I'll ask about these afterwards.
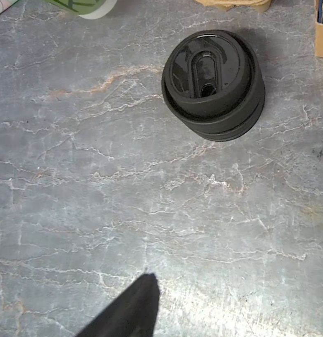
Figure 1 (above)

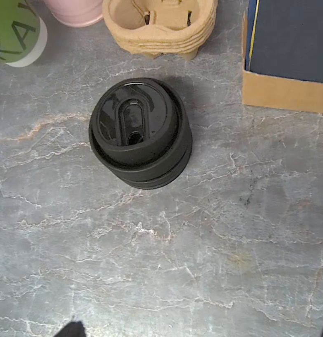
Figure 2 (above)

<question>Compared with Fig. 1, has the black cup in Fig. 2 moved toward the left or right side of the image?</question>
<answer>Left.</answer>
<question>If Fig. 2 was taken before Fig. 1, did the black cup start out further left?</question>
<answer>Yes.</answer>
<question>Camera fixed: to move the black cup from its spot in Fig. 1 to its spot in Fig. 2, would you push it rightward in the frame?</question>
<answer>No.</answer>
